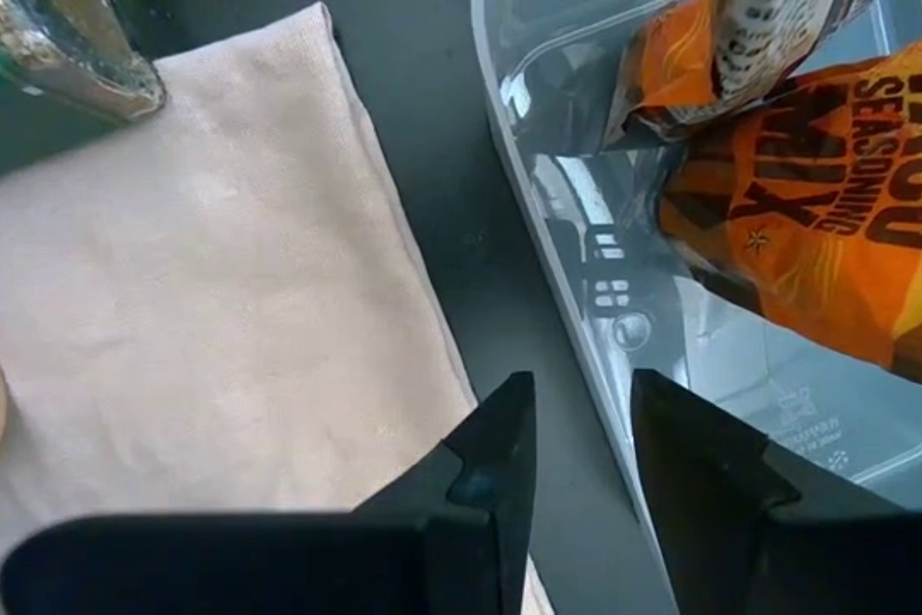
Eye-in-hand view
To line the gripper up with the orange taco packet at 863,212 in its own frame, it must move 3.6 centimetres up.
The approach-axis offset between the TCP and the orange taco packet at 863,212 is 0.5 centimetres.
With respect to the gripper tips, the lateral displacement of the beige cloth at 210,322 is 9.8 centimetres left.
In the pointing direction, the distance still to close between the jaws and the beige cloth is 4.6 centimetres.
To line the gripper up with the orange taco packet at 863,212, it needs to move 5.2 centimetres right.
